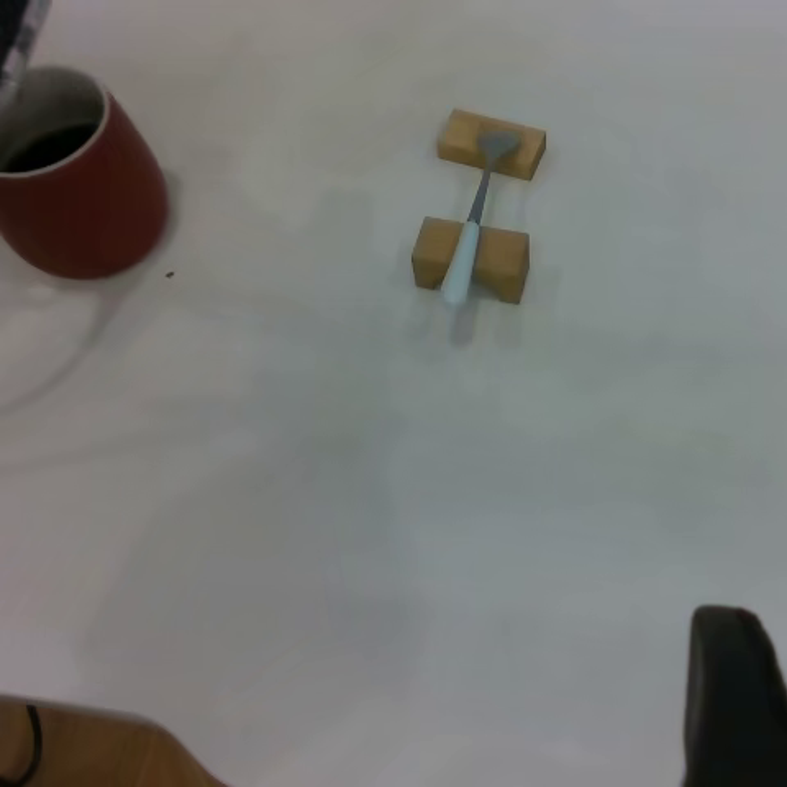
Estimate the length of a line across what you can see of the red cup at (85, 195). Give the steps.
True size: about 11.0 cm
Opposite edges: (85, 74), (85, 277)
Size in pixels = 277 - 74 = 203 px
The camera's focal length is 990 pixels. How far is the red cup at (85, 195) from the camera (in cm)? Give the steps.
Depth = focal length * true size / size in pixels = 990 * 11.0 / 203 = 53.6 cm
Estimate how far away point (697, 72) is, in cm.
64.5
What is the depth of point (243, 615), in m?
0.463
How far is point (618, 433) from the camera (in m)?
0.511
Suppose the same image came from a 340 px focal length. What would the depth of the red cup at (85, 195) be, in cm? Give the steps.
Depth = focal length * true size / size in pixels = 340 * 11.0 / 203 = 18.4 cm
